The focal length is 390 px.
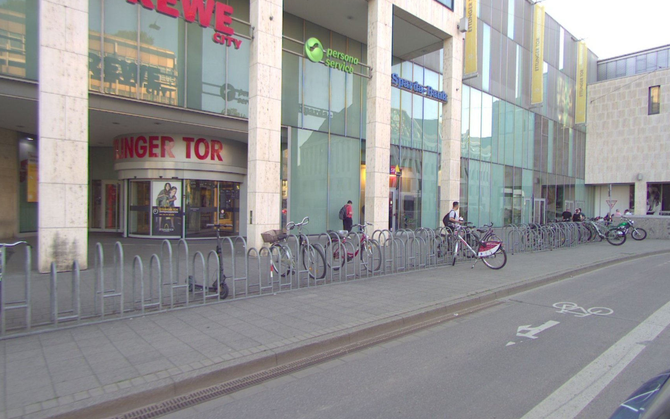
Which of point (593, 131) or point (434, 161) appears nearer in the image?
point (434, 161)

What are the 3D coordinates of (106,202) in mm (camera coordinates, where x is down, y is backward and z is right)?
(-379, -20248, -12146)

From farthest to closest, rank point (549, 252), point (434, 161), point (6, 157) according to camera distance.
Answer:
1. point (434, 161)
2. point (6, 157)
3. point (549, 252)

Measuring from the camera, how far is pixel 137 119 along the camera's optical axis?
13093 mm

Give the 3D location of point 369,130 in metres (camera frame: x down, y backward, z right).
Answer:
(-2.89, -14.87, 1.30)

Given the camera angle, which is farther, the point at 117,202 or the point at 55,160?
the point at 117,202

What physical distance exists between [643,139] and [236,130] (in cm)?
3933

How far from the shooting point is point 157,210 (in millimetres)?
15584

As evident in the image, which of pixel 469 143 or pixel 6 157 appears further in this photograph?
pixel 469 143

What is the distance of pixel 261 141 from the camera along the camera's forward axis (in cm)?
1130

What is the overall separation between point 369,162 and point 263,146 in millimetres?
4882

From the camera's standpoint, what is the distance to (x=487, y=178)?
26892 millimetres

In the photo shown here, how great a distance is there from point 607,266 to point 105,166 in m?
20.9

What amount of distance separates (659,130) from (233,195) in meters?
39.4

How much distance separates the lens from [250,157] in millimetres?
11464

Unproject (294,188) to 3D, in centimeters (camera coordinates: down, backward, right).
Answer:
(-83, -1620, -170)

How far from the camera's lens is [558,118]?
35.0m

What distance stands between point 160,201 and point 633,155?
41.8 meters

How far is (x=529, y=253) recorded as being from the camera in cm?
1275

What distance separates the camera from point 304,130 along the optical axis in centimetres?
1652

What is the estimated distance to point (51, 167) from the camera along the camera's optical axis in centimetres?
798

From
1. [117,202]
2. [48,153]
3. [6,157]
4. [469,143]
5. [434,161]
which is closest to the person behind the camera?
[48,153]

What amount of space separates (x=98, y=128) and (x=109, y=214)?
712cm
